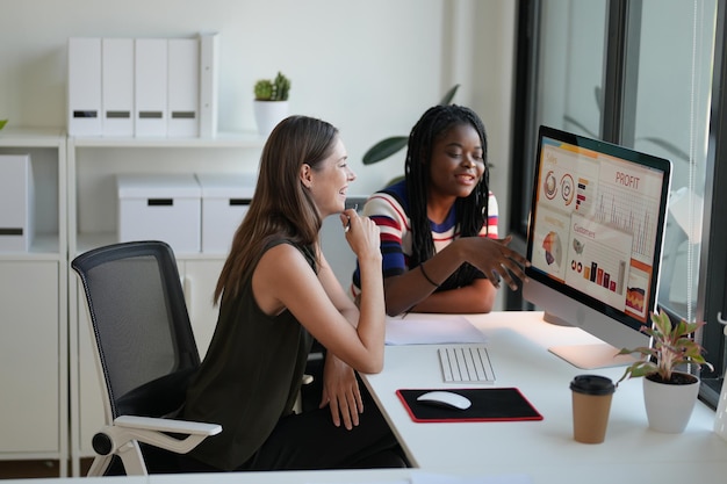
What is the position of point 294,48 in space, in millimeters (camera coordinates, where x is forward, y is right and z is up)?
(3994, -256, 719)

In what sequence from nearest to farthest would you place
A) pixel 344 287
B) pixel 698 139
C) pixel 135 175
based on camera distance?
pixel 698 139
pixel 344 287
pixel 135 175

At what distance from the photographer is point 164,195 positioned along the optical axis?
11.9ft

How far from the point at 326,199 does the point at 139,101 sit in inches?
58.6

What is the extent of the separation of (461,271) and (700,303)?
687 mm

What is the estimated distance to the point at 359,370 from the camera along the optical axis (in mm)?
2293

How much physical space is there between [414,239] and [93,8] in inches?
67.3

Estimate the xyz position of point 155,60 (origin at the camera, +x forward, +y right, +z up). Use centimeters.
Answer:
(364, -71, 61)

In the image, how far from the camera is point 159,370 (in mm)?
2508

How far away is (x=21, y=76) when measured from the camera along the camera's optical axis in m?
3.86

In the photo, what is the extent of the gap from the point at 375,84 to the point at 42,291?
4.71 feet

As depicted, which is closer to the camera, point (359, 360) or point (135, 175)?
point (359, 360)

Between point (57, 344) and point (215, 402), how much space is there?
1.54m

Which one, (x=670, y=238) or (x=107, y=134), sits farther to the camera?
(x=107, y=134)

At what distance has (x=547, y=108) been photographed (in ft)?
12.8

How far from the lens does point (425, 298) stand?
277 cm

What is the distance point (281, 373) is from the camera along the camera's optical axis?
2295 mm

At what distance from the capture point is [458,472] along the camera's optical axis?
5.79 feet

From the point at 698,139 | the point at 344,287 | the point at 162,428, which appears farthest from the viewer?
the point at 344,287

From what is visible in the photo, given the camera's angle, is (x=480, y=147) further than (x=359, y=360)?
Yes

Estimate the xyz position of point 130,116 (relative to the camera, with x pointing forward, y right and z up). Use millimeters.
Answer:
(3686, -797, 429)

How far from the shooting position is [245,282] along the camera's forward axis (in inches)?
89.4

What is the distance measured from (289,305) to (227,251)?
4.98 ft
